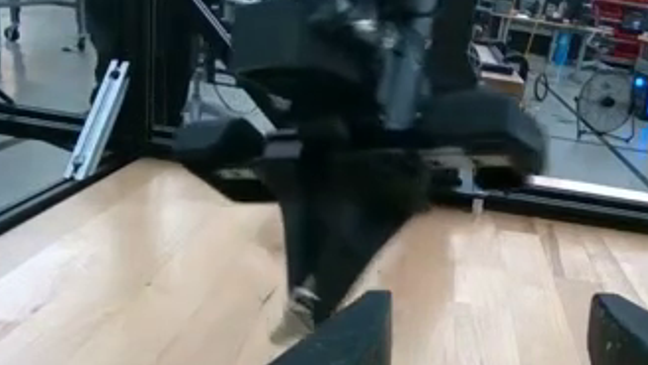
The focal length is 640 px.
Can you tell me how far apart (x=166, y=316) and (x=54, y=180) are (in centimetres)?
34.1

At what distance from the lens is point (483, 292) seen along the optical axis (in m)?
0.532

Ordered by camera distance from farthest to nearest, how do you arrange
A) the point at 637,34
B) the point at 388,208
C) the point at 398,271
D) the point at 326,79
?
the point at 637,34
the point at 398,271
the point at 388,208
the point at 326,79

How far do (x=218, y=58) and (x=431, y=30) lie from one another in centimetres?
46.3

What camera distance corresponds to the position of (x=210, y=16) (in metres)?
0.752

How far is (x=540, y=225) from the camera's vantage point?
69.9 cm

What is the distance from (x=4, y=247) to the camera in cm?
54.5

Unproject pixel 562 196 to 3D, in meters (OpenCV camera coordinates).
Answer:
(0.297, 0.017, 0.762)

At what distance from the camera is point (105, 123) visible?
2.449ft

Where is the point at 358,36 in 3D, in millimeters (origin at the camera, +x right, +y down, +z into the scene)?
(16, -64, 287)

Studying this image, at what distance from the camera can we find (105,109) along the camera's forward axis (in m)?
0.751

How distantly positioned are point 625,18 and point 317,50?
4.987 m

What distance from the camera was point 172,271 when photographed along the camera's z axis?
526mm

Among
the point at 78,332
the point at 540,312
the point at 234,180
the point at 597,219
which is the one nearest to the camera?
the point at 234,180

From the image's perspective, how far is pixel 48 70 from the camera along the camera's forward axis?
3846 mm

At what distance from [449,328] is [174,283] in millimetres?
211

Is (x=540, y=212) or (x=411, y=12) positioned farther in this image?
(x=540, y=212)

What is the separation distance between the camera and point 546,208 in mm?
732

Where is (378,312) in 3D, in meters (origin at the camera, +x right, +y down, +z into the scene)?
(0.008, 0.019, 0.094)

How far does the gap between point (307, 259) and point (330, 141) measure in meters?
0.058

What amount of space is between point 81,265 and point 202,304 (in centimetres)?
10.9

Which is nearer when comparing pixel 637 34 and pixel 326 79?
pixel 326 79
